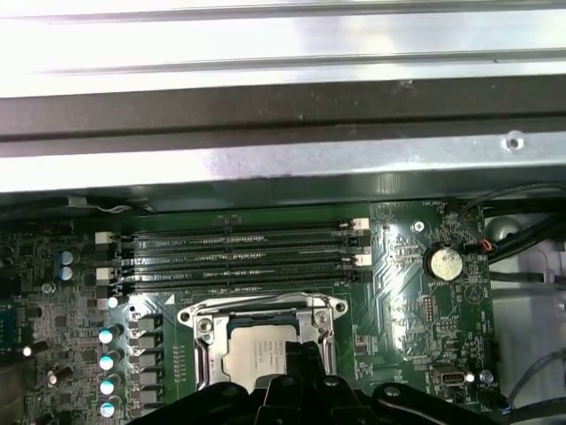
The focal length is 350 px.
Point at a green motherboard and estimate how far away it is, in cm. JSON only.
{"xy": [409, 272], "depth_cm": 21.7}
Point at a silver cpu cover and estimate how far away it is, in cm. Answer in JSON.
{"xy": [242, 332], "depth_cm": 20.4}
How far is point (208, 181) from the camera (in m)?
0.068
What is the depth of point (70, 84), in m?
0.240
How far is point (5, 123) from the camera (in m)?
0.066
